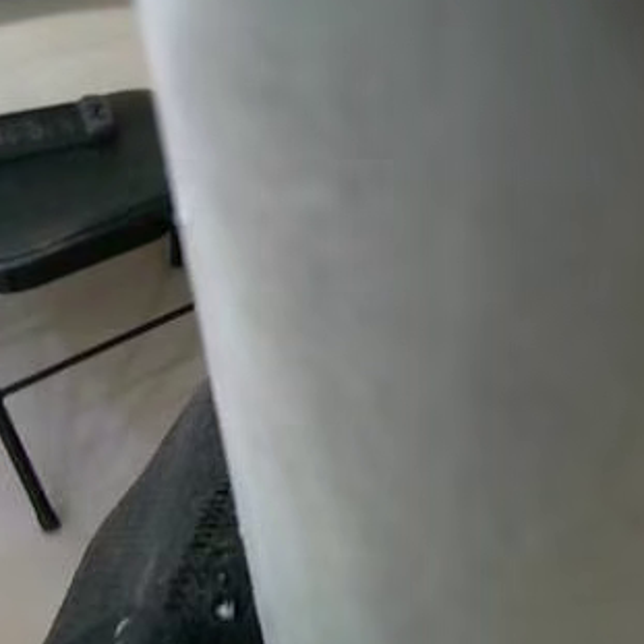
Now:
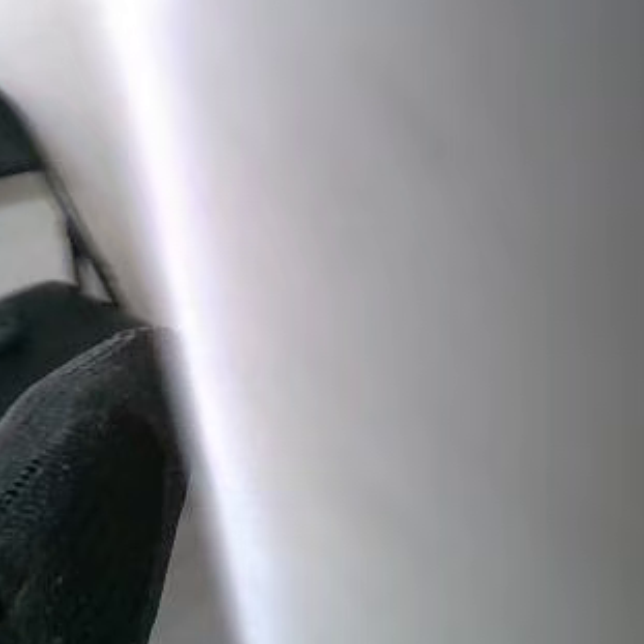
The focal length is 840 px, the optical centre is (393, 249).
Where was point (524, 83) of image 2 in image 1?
out of view
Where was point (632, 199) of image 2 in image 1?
out of view
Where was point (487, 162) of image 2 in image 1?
out of view
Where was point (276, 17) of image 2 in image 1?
out of view
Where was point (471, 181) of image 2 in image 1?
out of view
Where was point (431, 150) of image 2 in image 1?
out of view
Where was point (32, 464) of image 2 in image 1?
on the gripper
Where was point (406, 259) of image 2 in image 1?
out of view
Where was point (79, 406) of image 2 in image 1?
on the gripper
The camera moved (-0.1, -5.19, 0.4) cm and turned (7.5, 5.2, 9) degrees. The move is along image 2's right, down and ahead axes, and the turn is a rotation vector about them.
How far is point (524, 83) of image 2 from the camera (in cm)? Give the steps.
Match in image 1: out of view, so can't triangulate
Estimated depth ≈ 5.2 cm
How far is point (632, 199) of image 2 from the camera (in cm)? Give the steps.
Match in image 1: out of view, so can't triangulate
Estimated depth ≈ 5.3 cm
